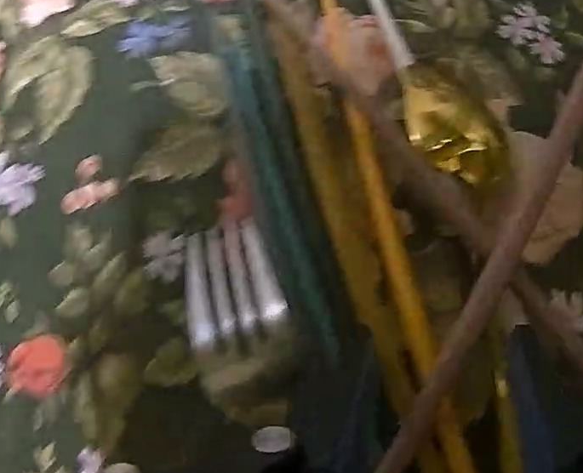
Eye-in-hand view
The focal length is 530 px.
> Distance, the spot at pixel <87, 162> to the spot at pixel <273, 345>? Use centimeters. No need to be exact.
9 cm
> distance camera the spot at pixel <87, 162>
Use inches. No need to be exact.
6 in
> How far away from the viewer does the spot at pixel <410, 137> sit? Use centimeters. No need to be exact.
15 cm
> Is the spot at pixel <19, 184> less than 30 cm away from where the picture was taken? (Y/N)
Y
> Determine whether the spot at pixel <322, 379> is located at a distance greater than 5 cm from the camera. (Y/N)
Y
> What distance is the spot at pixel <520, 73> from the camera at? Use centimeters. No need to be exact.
15 cm
